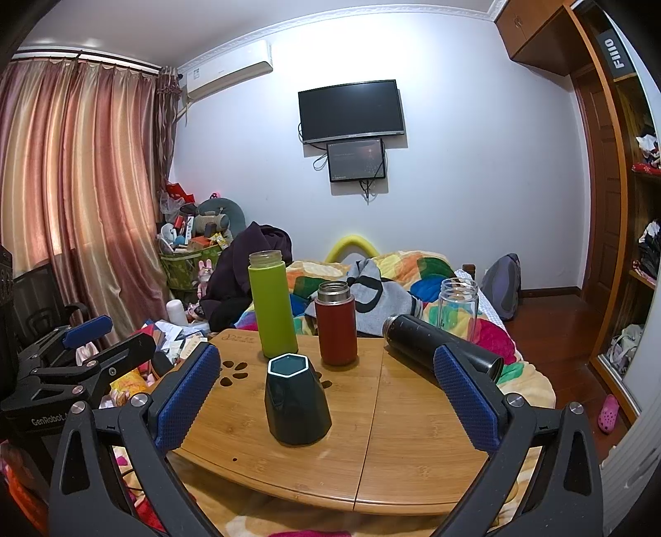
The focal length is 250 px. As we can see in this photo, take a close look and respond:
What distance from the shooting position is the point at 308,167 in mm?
1816

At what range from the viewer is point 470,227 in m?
1.65

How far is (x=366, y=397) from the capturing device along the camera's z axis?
30.8 centimetres

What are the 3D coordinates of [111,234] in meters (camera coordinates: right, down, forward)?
(-1.596, -0.304, 1.402)

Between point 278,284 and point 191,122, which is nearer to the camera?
point 278,284

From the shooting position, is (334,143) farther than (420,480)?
Yes

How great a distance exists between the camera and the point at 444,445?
0.684ft

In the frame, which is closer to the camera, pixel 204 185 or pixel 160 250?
pixel 160 250

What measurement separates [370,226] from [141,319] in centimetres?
191.4

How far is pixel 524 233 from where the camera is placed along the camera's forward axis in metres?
1.53

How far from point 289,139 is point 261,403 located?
1915 millimetres

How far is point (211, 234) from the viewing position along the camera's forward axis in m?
1.88

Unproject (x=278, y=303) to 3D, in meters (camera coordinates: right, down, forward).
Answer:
(-0.074, 0.046, 0.405)

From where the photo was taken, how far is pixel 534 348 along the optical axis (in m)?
1.11

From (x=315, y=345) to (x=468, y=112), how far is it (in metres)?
1.93

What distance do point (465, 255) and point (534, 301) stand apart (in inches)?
32.43

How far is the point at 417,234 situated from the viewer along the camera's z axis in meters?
1.78
